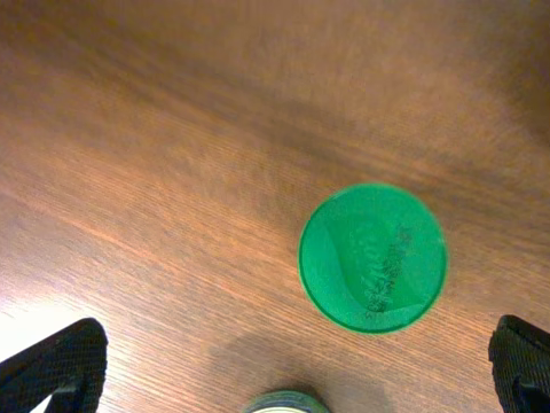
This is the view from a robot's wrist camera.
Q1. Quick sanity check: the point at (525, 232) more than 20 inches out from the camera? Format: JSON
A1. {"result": false}

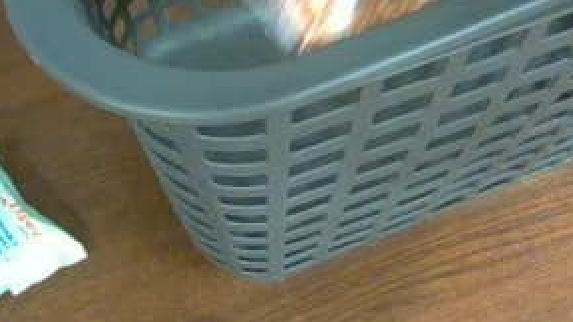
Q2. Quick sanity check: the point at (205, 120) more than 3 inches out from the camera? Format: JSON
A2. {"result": true}

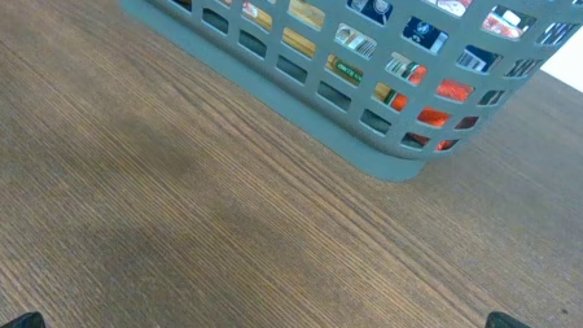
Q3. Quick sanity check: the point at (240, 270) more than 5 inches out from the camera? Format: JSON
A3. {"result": true}

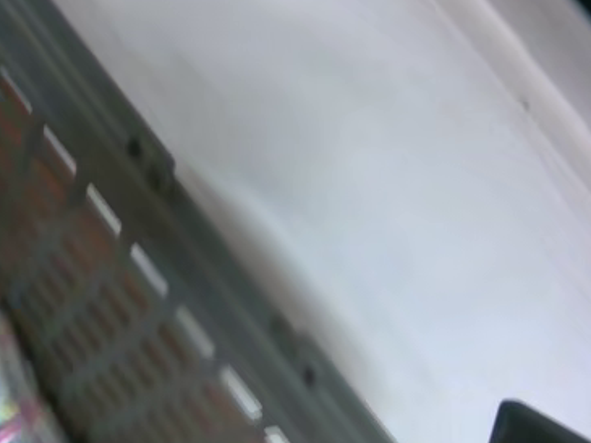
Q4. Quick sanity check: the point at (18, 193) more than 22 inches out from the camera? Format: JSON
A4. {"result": false}

